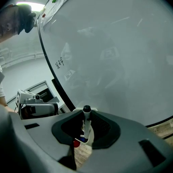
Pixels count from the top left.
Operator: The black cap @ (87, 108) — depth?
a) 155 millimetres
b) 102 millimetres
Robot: b
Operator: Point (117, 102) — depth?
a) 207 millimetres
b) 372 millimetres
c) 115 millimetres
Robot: c
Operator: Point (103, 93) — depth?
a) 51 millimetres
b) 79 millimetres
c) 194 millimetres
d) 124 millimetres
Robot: d
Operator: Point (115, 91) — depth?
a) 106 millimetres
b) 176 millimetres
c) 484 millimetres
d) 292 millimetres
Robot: a
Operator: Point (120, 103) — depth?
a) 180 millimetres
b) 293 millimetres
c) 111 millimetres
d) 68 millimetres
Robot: c
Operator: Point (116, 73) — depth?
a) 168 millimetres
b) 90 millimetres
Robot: b
